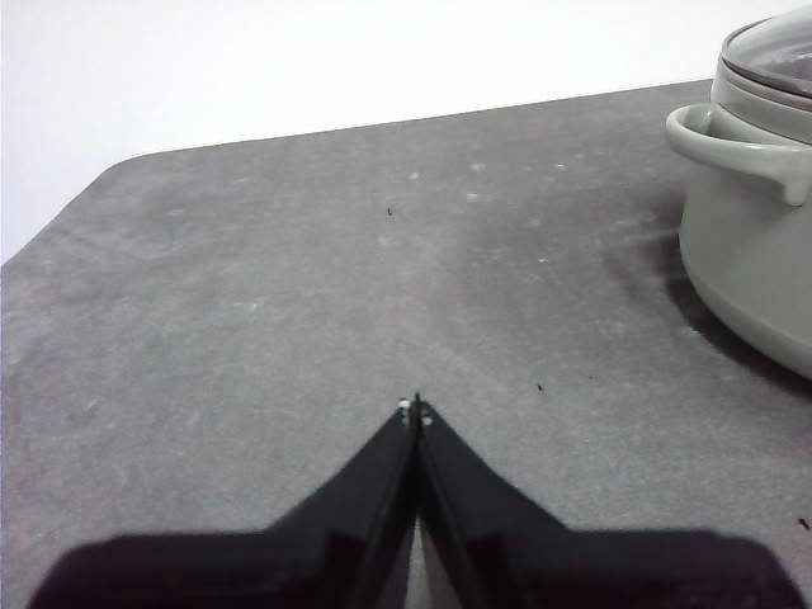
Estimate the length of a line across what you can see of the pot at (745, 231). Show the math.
Actual span ~ 16.5 cm
Opposite edges: (738, 31), (738, 334)
Span in pixels = 334 - 31 = 303 px
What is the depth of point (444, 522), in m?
0.09
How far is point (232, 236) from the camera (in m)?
0.52
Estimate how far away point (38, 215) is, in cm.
78.2
